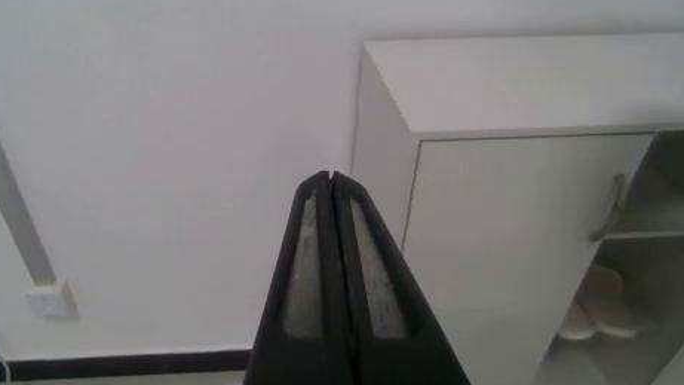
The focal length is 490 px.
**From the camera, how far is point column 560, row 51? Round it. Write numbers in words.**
seventy-nine centimetres

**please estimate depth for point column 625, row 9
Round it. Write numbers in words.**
eighty-six centimetres

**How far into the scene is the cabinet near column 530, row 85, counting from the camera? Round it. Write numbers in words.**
sixty-seven centimetres

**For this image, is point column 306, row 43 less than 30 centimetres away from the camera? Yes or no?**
no

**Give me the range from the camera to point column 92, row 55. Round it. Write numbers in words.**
seventy-six centimetres

